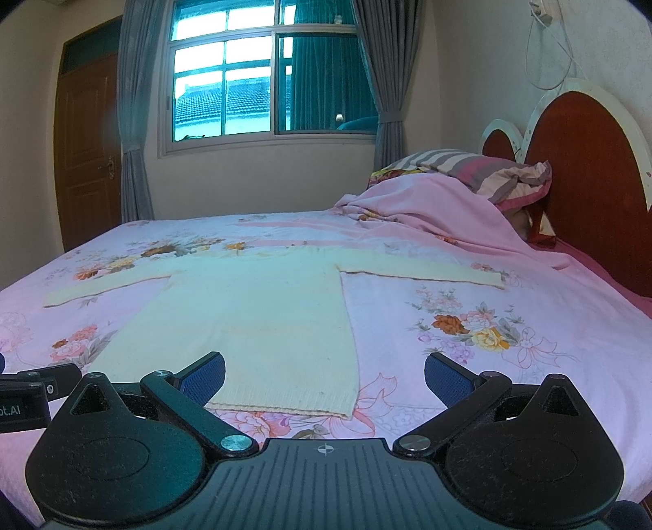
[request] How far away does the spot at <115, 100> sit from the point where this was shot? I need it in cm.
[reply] 162.4 centimeters.
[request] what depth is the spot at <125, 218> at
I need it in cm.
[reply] Roughly 184.4 centimeters from the viewpoint.
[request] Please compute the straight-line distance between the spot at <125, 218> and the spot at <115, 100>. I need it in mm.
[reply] Around 991 millimeters.
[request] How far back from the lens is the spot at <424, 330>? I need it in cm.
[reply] The spot at <424, 330> sits about 43.1 centimeters away.
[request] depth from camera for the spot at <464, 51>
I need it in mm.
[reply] The depth is 1317 millimeters.
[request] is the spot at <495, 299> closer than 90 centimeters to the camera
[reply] yes
